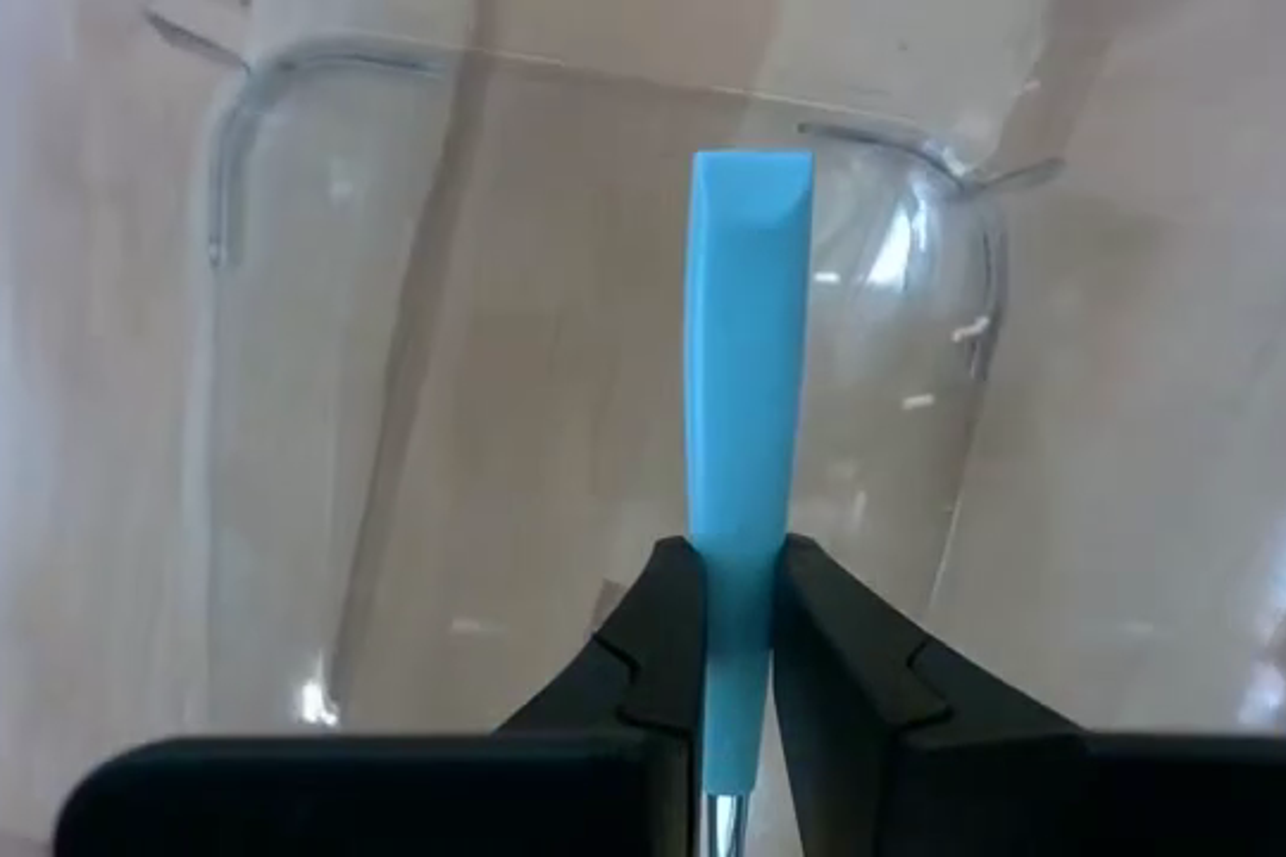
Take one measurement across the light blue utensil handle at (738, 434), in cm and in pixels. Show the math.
Actual size ≈ 8.1 cm
Opposite edges: (721, 794), (753, 152)
Size in pixels = √((753 − 721)² + (794 − 152)²) = 643 px
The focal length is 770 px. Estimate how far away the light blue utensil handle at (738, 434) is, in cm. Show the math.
Depth = focal length × actual size / size in pixels = 770 × 8.1 / 643 = 9.7 cm
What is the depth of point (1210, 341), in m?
0.141
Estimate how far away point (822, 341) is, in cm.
14.3
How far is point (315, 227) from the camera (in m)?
0.140
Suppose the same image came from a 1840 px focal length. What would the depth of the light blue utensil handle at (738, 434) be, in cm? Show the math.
Depth = focal length × actual size / size in pixels = 1840 × 8.1 / 643 = 23.2 cm
